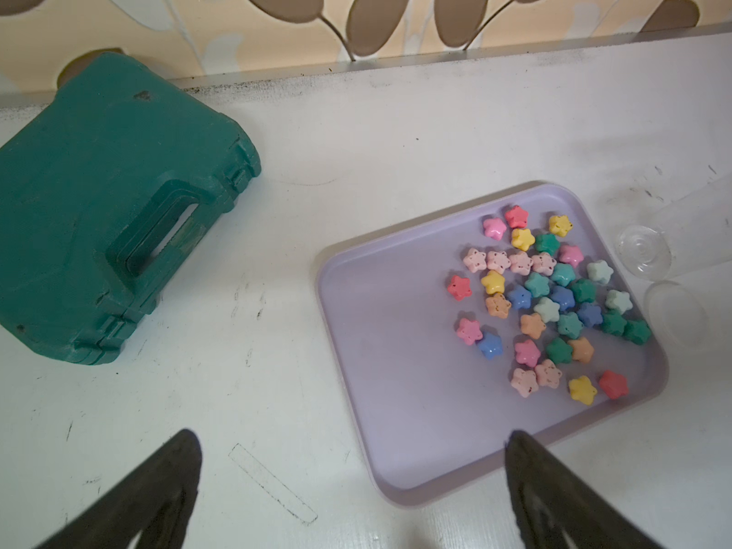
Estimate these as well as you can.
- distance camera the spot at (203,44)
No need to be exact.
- 35cm.
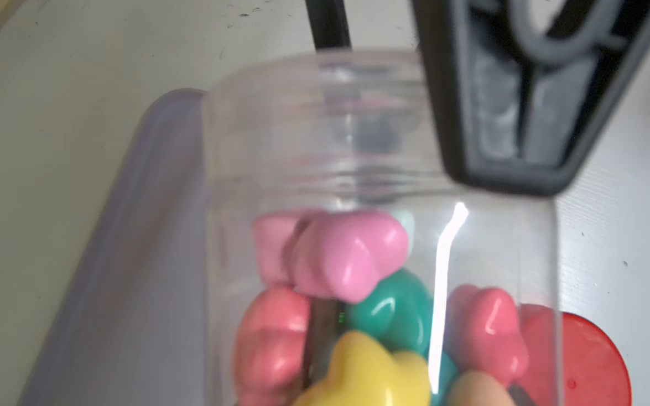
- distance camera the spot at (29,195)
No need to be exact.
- 37cm.
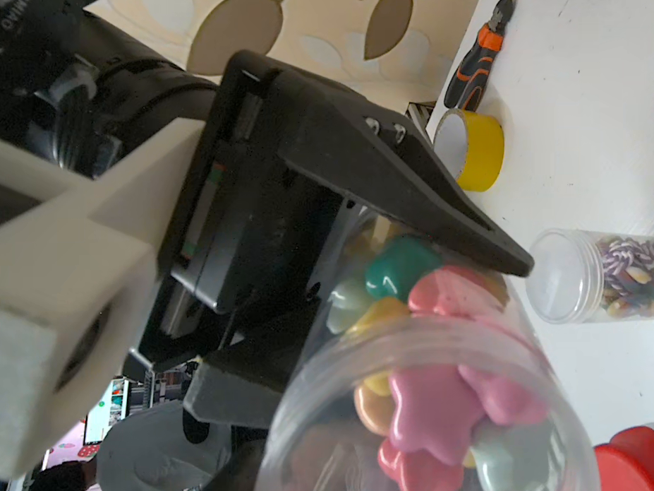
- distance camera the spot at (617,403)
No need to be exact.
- 34cm.
